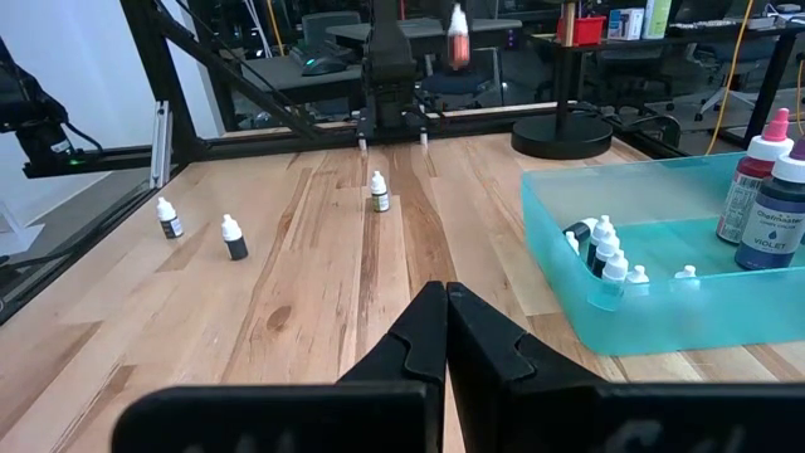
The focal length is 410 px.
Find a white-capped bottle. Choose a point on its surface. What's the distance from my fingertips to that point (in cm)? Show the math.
Where the fingertips would meet: at (448, 297), depth ≈ 10.9 cm
White-capped bottle: at (166, 213), depth ≈ 46.6 cm
Ahead = object depth - fingertip depth = 46.6 - 10.9 = 35.7 cm
Right of the fingertips ≈ -28.8 cm
Down from the fingertips ≈ -3.5 cm
Straight-line distance = √(ahead² + right² + down²) = √(35.7² + (-28.8)² + (-3.5)²) = 46.0 cm
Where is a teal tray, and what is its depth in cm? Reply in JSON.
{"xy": [733, 307], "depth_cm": 25.7}
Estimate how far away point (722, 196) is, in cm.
41.5
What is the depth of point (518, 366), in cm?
6.2
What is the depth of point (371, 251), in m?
0.42
